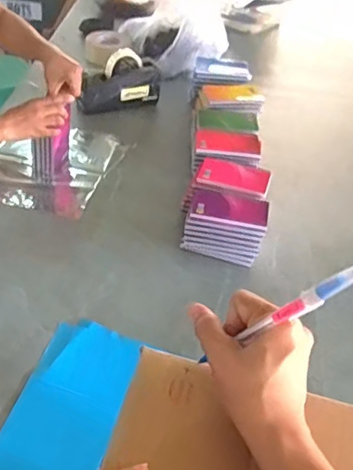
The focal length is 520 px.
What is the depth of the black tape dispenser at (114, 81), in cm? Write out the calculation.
Opposite edges: (82, 81), (160, 81)
Physical size ~ 19.5 cm
Size in the image = 160 - 82 = 78 px
Distance = focal length * physical size / size in the image = 520 * 19.5 / 78 = 130.0 cm
